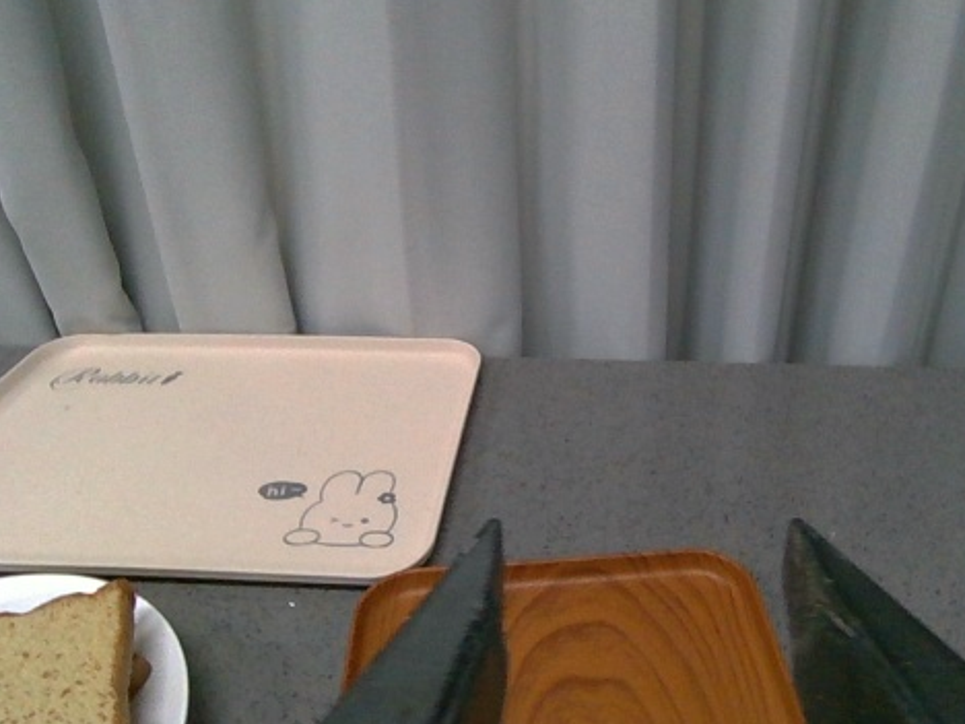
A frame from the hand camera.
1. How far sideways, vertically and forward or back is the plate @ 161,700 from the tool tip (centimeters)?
Left: 19.4 centimeters, then down: 26.0 centimeters, then forward: 17.2 centimeters
